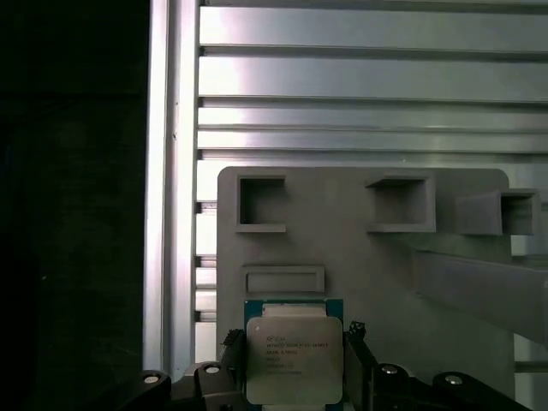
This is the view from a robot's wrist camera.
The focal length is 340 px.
What's the spatial distance between the cpu located at (293,364) and the grey fixture tray located at (360,283)? -> 0.113 meters.
Please compute the straight-line distance between the point at (421,19) and the point at (93,373). -> 1.230 meters.
Find the distance between the point at (84,123) and the camera. -> 1.079 meters.
I need to know which of the grey fixture tray located at (360,283) and the cpu located at (293,364) is farther from the camera. -> The grey fixture tray.
